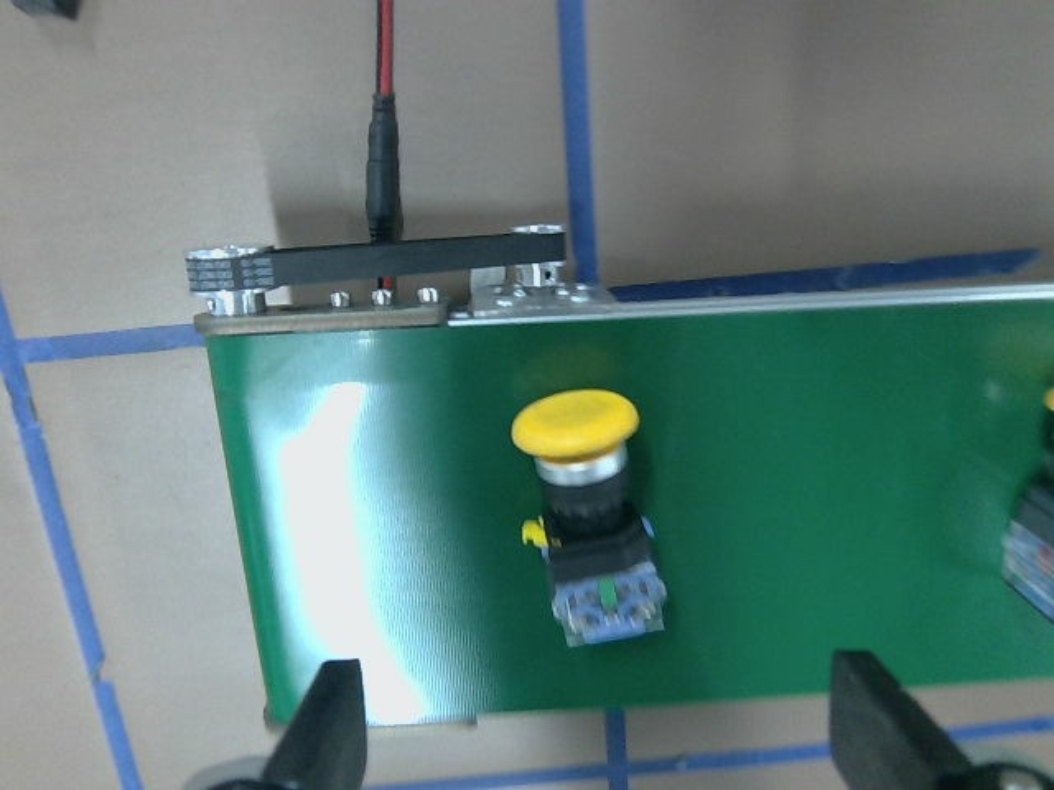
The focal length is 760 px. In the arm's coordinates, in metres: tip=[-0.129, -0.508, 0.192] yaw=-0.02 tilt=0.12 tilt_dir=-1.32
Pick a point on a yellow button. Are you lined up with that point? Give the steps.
Yellow button: pixel (568, 427)
Spot straight below the gripper: (560, 505)
Gap right in the picture ≈ 0.003 m
Gap up in the picture ≈ 0.027 m
Picture right, in the arm's axes = (cos(yaw), sin(yaw)) = (cos(-0.02), sin(-0.02)) = (1.000, -0.020)
Picture up, in the arm's axes = (-sin(yaw), cos(yaw)) = (0.020, 1.000)
Move = gap right × picture right + gap up × picture up = 0.003 × (1.000, -0.020) + 0.027 × (0.020, 1.000) = (0.004, 0.027) m
Goal = tip + move = (-0.129, -0.508) + (0.004, 0.027) = (-0.125, -0.481) m
Length of the move = √(0.004² + 0.027²) = 0.027 m
Lined up (within 0.02 m)? 0.027 ≥ 0.02, so no
